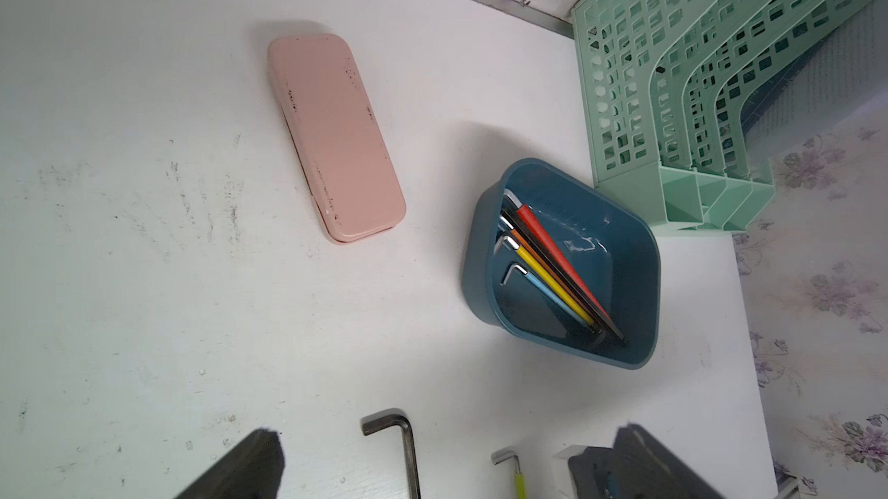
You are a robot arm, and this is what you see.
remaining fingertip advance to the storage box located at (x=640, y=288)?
about 29.5 cm
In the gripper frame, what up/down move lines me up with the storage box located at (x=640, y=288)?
down by 14.8 cm
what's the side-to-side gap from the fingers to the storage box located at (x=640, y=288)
right by 23.2 cm
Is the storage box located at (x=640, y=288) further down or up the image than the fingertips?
up
